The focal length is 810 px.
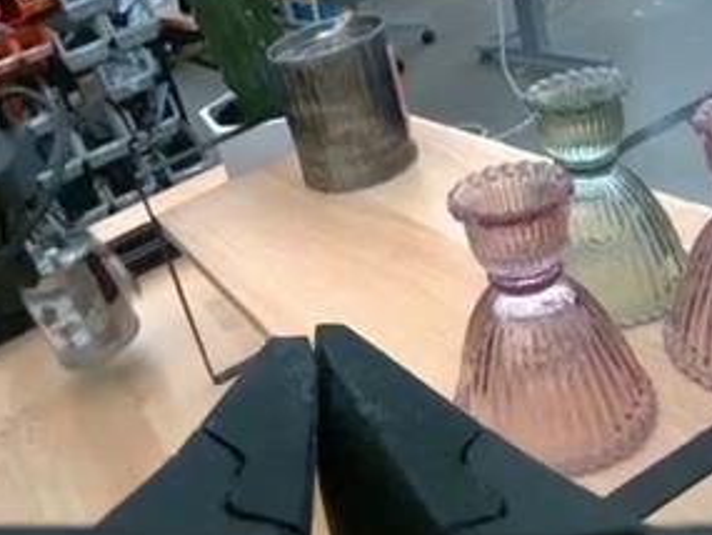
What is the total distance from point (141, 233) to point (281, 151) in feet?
0.953

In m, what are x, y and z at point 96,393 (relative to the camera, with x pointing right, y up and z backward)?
(-0.215, -0.105, -0.653)

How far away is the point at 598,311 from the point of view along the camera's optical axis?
293 millimetres

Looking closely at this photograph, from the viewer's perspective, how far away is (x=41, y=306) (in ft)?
2.069

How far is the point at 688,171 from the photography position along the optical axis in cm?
230.6

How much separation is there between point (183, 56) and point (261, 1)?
203.7cm

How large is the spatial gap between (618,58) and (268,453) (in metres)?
3.250

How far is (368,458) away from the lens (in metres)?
0.078

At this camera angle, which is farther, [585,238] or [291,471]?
[585,238]

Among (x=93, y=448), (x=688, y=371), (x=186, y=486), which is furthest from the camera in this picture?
(x=93, y=448)

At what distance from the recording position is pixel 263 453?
6.9 centimetres

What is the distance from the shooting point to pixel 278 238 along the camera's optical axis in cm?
48.7

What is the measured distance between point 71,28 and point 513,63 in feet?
5.838

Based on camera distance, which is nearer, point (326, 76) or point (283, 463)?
point (283, 463)

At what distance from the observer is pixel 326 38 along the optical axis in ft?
1.658

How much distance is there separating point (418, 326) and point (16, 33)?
2203 millimetres

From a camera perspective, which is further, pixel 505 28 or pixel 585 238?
pixel 505 28

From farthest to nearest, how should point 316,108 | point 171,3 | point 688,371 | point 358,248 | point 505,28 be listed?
1. point 505,28
2. point 171,3
3. point 316,108
4. point 358,248
5. point 688,371

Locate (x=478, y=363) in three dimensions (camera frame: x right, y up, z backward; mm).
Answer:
(42, -34, -303)

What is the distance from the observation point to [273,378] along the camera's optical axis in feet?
0.283

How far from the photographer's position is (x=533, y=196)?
0.267m

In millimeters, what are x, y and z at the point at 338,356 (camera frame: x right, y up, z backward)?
(-2, -10, -95)

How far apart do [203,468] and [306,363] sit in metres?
0.027
